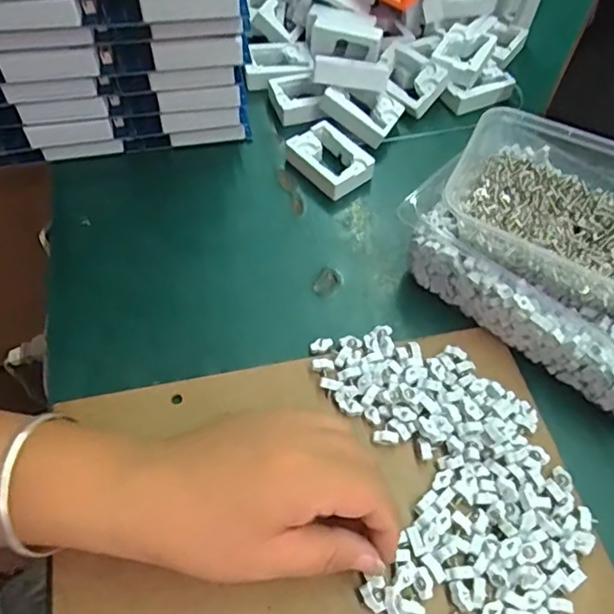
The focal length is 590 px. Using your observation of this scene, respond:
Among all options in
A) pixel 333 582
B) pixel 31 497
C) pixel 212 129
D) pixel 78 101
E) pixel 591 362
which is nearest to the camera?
pixel 31 497

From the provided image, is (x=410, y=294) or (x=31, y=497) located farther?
(x=410, y=294)

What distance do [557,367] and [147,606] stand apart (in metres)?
0.252

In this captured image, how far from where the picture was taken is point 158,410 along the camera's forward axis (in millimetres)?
328

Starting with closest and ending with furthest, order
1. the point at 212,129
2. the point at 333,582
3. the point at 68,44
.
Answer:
the point at 333,582 < the point at 68,44 < the point at 212,129

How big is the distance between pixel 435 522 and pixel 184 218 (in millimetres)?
256

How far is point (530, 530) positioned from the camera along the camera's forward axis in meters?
0.292

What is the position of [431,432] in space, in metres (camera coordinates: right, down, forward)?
(0.067, 0.067, 0.317)

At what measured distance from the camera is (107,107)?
40.7 centimetres

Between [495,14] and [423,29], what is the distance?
2.90 inches

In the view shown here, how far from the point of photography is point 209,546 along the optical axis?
0.774 ft

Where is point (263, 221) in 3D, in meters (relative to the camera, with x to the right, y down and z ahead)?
(-0.031, -0.060, 0.414)

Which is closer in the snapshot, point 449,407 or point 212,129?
point 449,407

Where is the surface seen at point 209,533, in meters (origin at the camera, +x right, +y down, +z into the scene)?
(-0.039, 0.090, 0.234)

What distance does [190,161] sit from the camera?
45.0 centimetres

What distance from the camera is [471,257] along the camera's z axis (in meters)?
0.340

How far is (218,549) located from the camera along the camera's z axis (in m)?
0.237

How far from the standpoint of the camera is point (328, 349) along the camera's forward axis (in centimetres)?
35.1

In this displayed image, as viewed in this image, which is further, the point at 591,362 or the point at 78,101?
the point at 78,101

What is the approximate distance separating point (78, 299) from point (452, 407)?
9.37 inches

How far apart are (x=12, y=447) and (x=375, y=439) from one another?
176mm

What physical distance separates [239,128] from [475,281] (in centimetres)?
21.3

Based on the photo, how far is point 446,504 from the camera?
0.300 m
